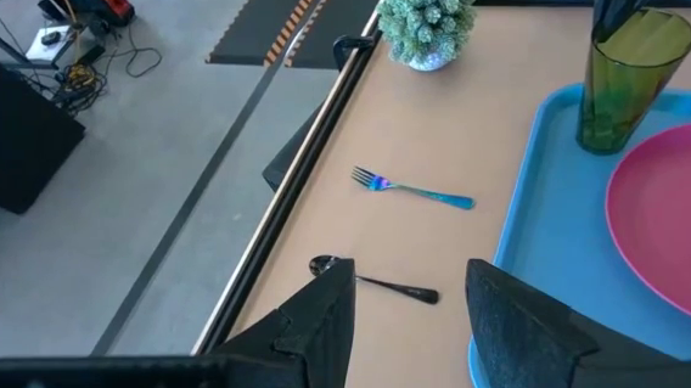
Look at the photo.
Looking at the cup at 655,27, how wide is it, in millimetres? Somewhere near 81 mm.
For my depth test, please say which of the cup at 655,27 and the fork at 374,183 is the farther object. The fork, I'd say.
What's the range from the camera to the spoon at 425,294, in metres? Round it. Its depth is about 0.48 m.
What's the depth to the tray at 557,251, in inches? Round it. It's 18 in away.
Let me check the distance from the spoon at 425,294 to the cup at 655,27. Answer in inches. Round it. Just about 15 in.
